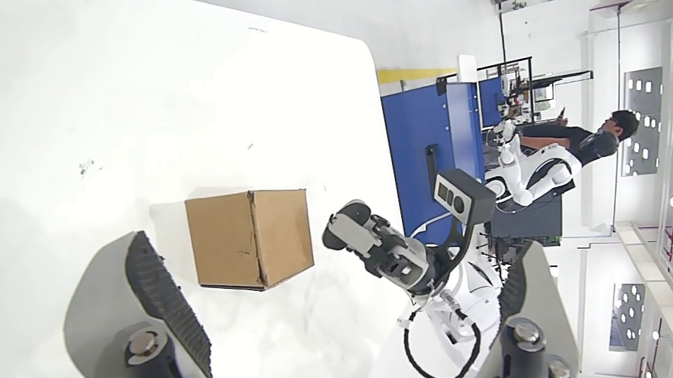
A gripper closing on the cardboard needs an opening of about 4 inches.
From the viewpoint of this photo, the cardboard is 11 inches away.
